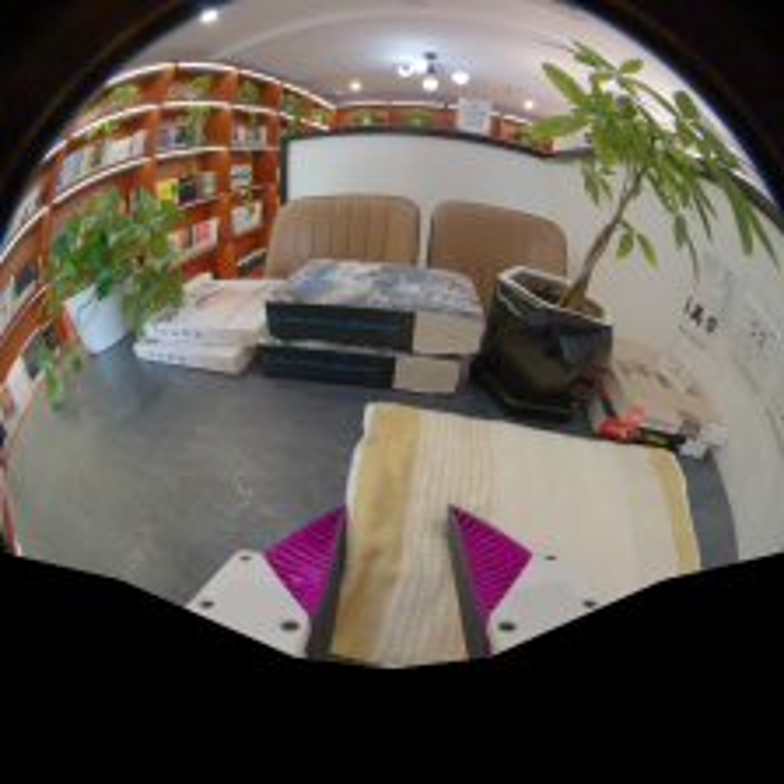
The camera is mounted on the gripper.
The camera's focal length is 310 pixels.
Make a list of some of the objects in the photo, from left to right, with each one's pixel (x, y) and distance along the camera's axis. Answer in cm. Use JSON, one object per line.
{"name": "white book", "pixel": [225, 358], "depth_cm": 30.1}
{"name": "white book", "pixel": [225, 313], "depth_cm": 32.5}
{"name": "brown leather chair", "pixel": [376, 229], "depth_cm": 69.2}
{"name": "brown leather chair", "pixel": [481, 243], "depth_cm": 71.4}
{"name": "black plant pot", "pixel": [540, 358], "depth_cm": 23.5}
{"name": "cream striped towel", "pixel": [617, 512], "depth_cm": 18.2}

